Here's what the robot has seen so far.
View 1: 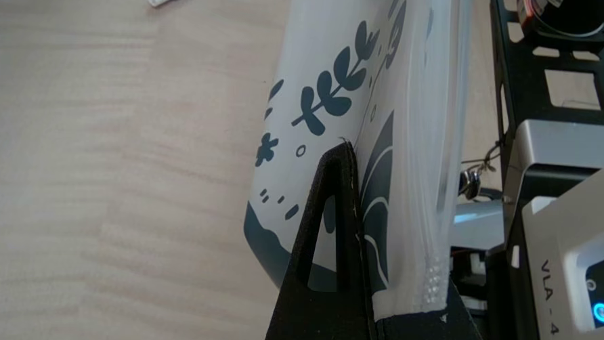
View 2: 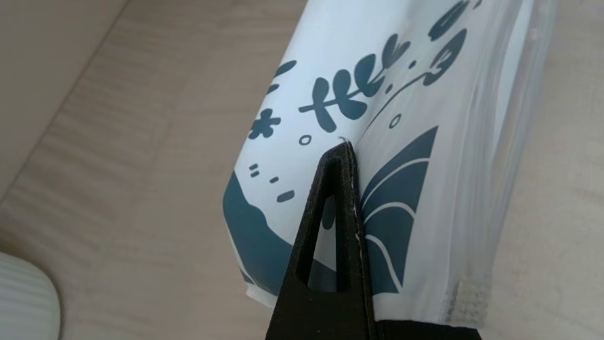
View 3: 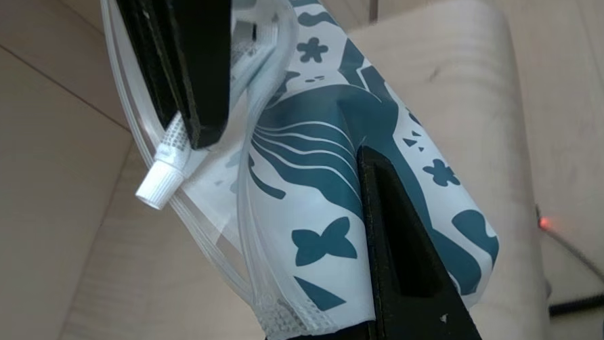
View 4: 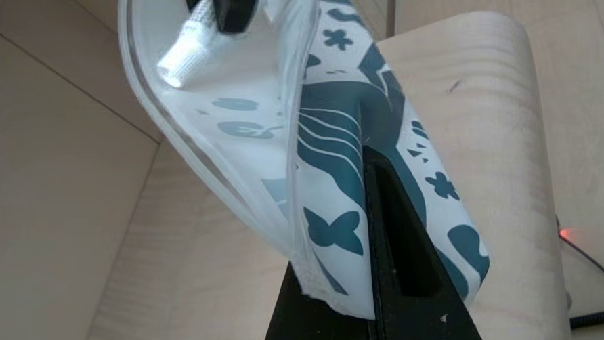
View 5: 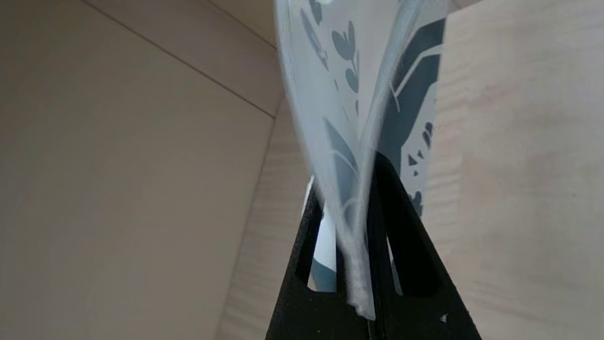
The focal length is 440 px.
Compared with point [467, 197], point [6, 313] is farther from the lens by 5 cm.
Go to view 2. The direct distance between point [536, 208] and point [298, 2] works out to 20 cm.
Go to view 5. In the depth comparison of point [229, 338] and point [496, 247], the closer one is point [496, 247].
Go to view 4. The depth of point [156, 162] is 48 cm.
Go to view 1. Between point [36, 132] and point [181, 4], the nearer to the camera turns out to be point [36, 132].
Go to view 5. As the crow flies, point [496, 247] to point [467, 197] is 4 cm.
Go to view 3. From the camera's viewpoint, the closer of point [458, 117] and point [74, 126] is point [458, 117].
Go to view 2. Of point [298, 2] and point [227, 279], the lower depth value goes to point [227, 279].
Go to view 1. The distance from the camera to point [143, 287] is 20 cm.
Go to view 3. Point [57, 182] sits 41 cm from the camera.
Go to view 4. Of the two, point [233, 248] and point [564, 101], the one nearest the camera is point [233, 248].
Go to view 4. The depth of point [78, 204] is 41 cm.
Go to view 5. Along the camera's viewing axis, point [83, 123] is 38 cm out.
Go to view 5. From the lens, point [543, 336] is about 21 cm away.
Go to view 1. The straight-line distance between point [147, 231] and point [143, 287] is 3 cm.
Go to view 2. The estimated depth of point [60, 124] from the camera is 32 cm.
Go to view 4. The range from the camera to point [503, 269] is 23 cm.
